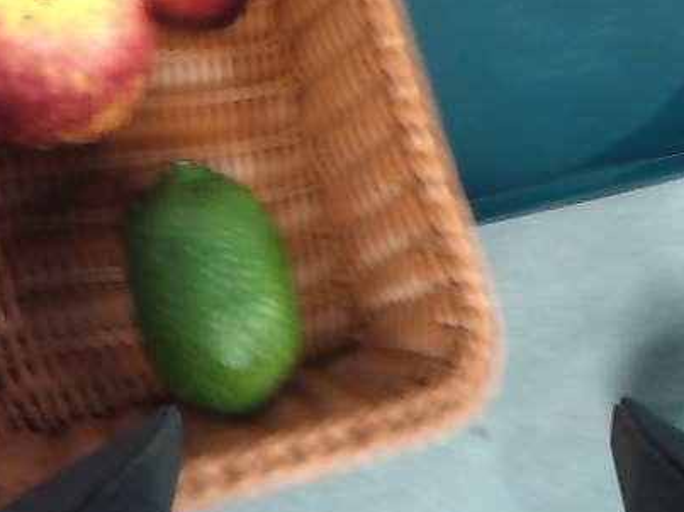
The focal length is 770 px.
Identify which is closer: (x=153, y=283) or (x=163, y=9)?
(x=153, y=283)

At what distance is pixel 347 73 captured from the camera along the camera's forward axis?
0.305 m

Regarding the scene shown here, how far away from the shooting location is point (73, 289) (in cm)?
28.8

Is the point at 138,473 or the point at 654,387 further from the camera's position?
the point at 654,387

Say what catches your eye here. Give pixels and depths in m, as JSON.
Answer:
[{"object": "avocado", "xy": [213, 290], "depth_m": 0.245}, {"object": "woven basket", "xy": [404, 155], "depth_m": 0.283}, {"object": "dark tray", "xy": [574, 46], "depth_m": 0.386}, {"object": "red-yellow apple", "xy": [33, 27], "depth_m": 0.240}]

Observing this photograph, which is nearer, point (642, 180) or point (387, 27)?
point (387, 27)

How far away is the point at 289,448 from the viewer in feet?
0.780

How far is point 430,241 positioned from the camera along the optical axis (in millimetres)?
276

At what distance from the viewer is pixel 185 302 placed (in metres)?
0.245

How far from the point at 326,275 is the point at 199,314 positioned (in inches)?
3.19

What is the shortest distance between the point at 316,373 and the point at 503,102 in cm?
16.3

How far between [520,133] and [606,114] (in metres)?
0.052

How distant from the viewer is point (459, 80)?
1.187ft

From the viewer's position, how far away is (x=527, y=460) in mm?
318

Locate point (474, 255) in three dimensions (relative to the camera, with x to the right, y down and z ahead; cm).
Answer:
(4.7, 0.0, 27.1)

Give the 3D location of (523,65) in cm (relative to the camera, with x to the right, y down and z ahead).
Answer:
(9.0, -9.4, 37.4)

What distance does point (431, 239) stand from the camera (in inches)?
10.85

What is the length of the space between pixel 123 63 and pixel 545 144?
20.0 centimetres
